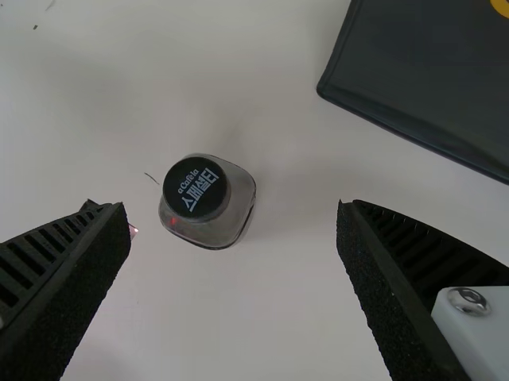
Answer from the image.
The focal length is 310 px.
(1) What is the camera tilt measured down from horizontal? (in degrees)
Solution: 79°
